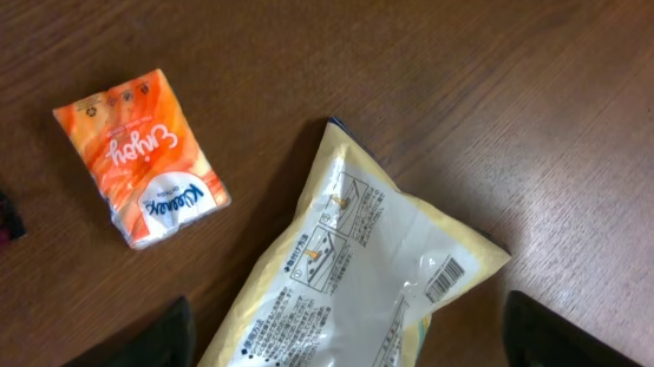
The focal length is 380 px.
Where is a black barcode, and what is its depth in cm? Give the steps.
Location: (450, 272)
Edge pixels: (427, 298), (457, 263)
Apparent size = √((457 − 427)² + (298 − 263)²) = 46 px
Real size ≈ 2.5 cm
Depth = focal length × real size / apparent size = 380 × 2.5 / 46 = 20.7 cm
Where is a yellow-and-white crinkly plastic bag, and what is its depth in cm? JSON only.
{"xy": [374, 260], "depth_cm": 20.3}
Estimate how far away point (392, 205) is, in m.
0.20
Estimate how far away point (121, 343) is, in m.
0.07
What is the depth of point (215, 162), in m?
0.22
